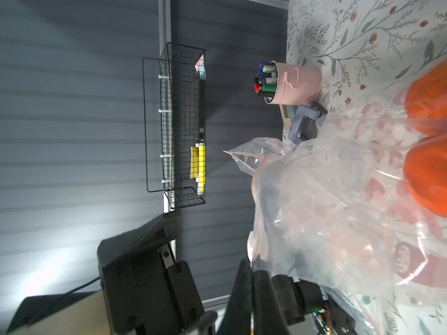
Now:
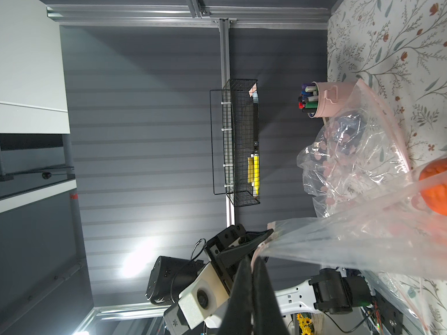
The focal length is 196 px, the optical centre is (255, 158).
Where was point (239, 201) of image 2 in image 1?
[181, 200]
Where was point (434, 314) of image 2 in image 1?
[390, 323]
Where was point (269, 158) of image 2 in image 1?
[218, 149]
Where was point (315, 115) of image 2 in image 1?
[273, 101]
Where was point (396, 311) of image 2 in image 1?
[349, 317]
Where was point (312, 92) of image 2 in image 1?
[271, 73]
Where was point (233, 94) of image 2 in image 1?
[175, 68]
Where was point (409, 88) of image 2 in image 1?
[377, 75]
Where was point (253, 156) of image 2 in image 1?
[197, 146]
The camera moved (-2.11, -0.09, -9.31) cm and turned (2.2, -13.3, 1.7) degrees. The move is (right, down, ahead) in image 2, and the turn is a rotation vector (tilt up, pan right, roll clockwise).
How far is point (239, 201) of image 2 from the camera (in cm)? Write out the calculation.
Match in image 1: (181, 200)
Lens distortion: small
With the camera's turn undone = (181, 200) rotated by (-2.2, 13.3, -1.7) degrees = (230, 207)
Disparity in x = 230 - 239 = -9 px, too small to triangulate
Depth by eye ~ 74.2 cm
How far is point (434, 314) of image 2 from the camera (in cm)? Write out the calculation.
Match in image 1: (390, 323)
Lens distortion: small, but non-square pixels can throw off triangulation
Depth by eye ~ 33.8 cm
